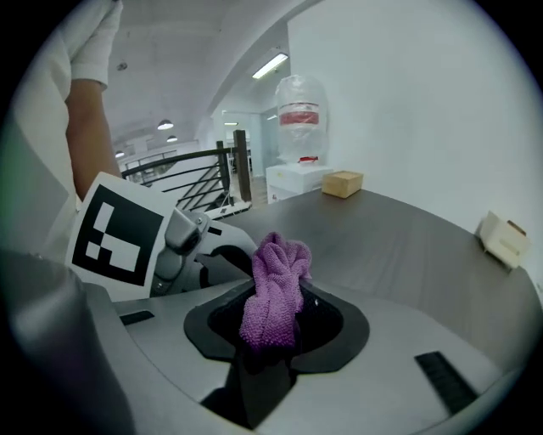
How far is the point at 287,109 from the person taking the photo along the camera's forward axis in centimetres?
50.4

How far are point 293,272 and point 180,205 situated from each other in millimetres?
2640

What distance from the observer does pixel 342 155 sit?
633 mm

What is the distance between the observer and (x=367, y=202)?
450mm

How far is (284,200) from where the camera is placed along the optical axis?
19.09 inches

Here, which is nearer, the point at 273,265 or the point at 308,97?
the point at 273,265

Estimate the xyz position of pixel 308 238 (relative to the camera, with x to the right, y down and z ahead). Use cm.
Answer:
(7.2, 5.2, 28.1)

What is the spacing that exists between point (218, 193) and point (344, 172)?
7.661 feet

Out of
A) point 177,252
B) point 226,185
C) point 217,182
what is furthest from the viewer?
point 217,182

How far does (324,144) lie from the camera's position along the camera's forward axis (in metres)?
0.622

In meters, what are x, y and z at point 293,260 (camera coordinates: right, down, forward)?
(0.015, 0.039, 0.106)

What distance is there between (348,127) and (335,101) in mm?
169

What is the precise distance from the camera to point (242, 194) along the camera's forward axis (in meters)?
2.150

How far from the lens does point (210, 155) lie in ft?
5.517

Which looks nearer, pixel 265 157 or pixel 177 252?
pixel 177 252

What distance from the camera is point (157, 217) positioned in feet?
0.224

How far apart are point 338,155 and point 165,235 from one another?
2.642ft

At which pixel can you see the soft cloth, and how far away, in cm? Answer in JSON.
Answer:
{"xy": [277, 288], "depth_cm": 8.2}
